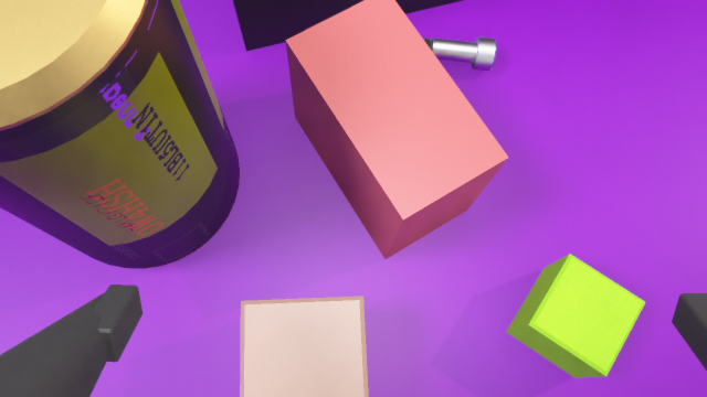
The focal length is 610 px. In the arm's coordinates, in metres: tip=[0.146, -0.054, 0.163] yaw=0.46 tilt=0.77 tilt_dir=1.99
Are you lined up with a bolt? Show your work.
Bolt: pixel (465, 51)
Spot straight below the gripper: (374, 338)
Offset right in the picture ≈ 0.033 m
Offset up in the picture ≈ 0.107 m
Picture right, in the arm's axes = (cos(yaw), sin(yaw)) = (cos(0.46), sin(0.46)) = (0.896, 0.444)
Picture up, in the arm's axes = (-sin(yaw), cos(yaw)) = (-0.444, 0.896)
Move = offset right × picture right + offset up × picture up = 0.033 × (0.896, 0.444) + 0.107 × (-0.444, 0.896) = (-0.018, 0.111) m
Goal = tip + move = (0.146, -0.054) + (-0.018, 0.111) = (0.128, 0.057) m
Distance to move = √((-0.018)² + 0.111²) = 0.112 m
Lined up (within 0.02 m)? 0.112 ≥ 0.02, so no
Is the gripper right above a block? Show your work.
Block: pixel (389, 122)
Spot straight below the gripper: (374, 338)
Offset right in the picture ≈ 0.000 m
Offset up in the picture ≈ 0.056 m
Picture right, in the arm's axes = (cos(yaw), sin(yaw)) = (cos(0.46), sin(0.46)) = (0.896, 0.444)
Picture up, in the arm's axes = (-sin(yaw), cos(yaw)) = (-0.444, 0.896)
Move = offset right × picture right + offset up × picture up = 0.000 × (0.896, 0.444) + 0.056 × (-0.444, 0.896) = (-0.025, 0.050) m
Goal = tip + move = (0.146, -0.054) + (-0.025, 0.050) = (0.121, -0.004) m
Distance to move = √((-0.025)² + 0.050²) = 0.056 m
Lined up (within 0.02 m)? 0.056 ≥ 0.02, so no
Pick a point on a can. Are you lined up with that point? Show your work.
Can: pixel (112, 129)
Spot straight below the gripper: (374, 338)
Offset right in the picture ≈ -0.058 m
Offset up in the picture ≈ 0.031 m
Picture right, in the arm's axes = (cos(yaw), sin(yaw)) = (cos(0.46), sin(0.46)) = (0.896, 0.444)
Picture up, in the arm's axes = (-sin(yaw), cos(yaw)) = (-0.444, 0.896)
Move = offset right × picture right + offset up × picture up = -0.058 × (0.896, 0.444) + 0.031 × (-0.444, 0.896) = (-0.066, 0.002) m
Goal = tip + move = (0.146, -0.054) + (-0.066, 0.002) = (0.080, -0.052) m
Distance to move = √((-0.066)² + 0.002²) = 0.066 m
Lined up (within 0.02 m)? 0.066 ≥ 0.02, so no
